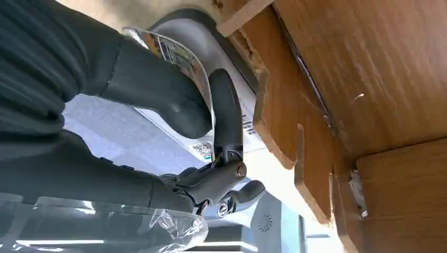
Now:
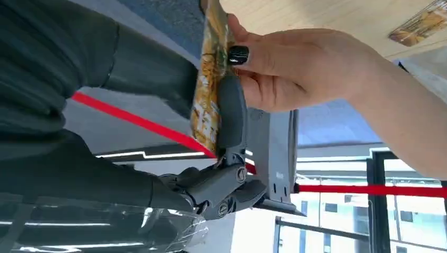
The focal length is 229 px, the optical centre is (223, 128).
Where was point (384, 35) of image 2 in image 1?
out of view
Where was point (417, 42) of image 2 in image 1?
out of view
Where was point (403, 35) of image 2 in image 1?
out of view
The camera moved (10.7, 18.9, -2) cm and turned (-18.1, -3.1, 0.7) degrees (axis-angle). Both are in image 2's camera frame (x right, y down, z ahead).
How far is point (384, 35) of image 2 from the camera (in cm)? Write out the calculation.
Match in image 1: out of view, so can't triangulate
Estimated depth ≈ 36.6 cm
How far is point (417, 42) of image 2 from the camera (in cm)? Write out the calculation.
Match in image 1: out of view, so can't triangulate
Estimated depth ≈ 36.9 cm
